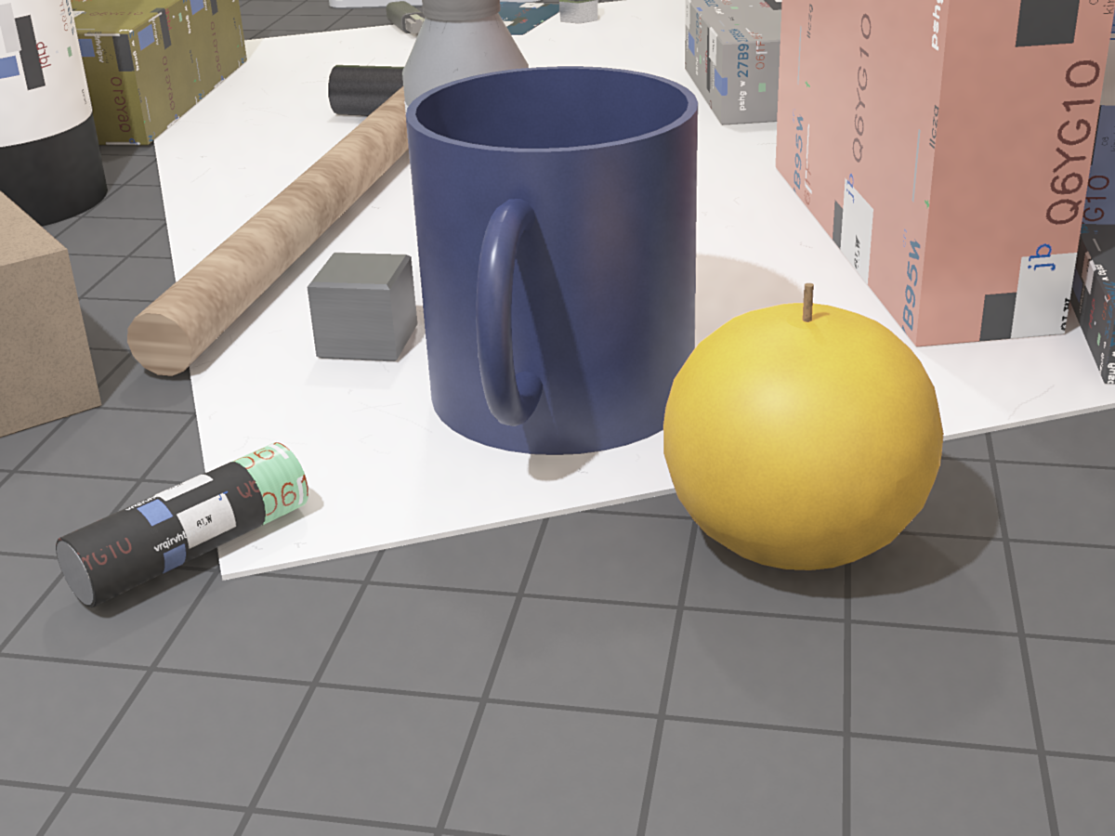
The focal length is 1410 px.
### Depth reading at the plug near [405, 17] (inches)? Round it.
37 inches.

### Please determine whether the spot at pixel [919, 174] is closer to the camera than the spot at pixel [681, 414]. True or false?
False.

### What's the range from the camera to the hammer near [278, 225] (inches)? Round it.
22 inches.

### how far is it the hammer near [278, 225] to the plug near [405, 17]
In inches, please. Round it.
16 inches.

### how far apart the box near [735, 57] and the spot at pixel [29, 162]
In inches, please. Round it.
14 inches.

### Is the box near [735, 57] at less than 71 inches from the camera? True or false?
True.

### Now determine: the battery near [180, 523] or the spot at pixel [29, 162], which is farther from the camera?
The spot at pixel [29, 162].

